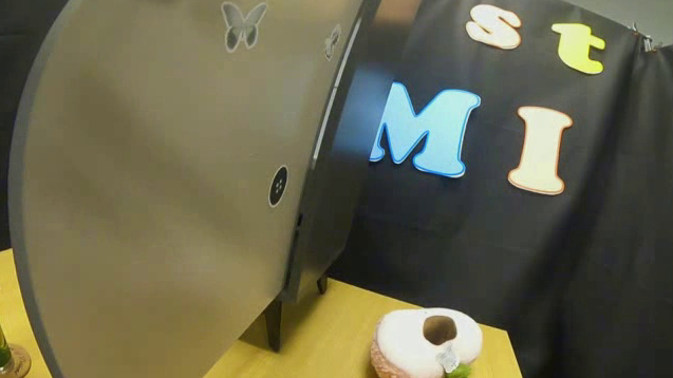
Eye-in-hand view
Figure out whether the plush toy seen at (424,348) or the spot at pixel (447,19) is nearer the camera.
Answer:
plush toy seen at (424,348)
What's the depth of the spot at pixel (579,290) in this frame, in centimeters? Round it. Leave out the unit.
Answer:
67
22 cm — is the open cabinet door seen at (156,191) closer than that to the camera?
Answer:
yes
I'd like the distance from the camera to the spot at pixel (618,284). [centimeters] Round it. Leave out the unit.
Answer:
57
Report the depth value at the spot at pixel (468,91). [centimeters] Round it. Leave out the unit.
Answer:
89
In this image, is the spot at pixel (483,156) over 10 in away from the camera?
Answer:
yes
